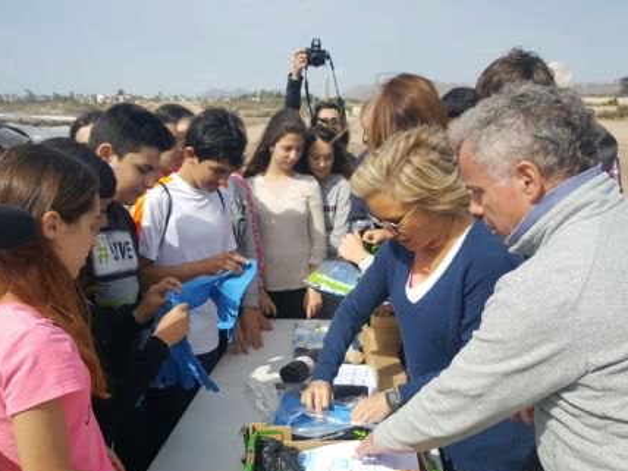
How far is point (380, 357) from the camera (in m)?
2.473
